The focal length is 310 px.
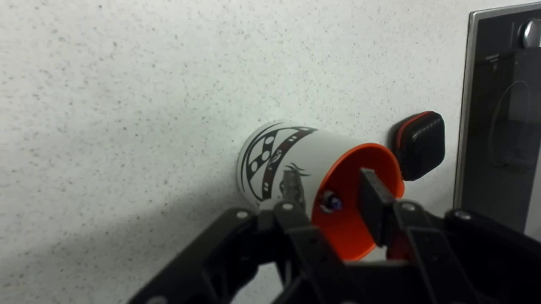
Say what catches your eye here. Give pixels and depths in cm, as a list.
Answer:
- dark pen (331, 202): 23.8 cm

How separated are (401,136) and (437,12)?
149mm

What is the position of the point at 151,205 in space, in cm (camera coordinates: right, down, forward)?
(-8.5, 3.7, 21.9)

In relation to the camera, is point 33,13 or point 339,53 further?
point 339,53

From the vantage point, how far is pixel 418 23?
13.19 inches

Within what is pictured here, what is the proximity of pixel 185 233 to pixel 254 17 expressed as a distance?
6.74 inches

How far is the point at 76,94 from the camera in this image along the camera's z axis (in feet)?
0.589

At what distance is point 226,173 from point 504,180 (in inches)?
22.16

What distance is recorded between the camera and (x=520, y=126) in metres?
0.550

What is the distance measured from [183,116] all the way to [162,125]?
0.015 metres

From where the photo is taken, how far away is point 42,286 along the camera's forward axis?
193 millimetres

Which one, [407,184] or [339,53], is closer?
[339,53]

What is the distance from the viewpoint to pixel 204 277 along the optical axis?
88 mm

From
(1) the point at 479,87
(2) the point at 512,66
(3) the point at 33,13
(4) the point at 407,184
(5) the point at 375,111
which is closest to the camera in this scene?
(3) the point at 33,13

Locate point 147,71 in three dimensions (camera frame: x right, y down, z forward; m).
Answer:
(-0.079, -0.052, 0.198)

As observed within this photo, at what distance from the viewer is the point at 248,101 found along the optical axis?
24.2cm

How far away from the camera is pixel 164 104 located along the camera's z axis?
0.682 ft

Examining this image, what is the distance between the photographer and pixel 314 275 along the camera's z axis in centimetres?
8.2
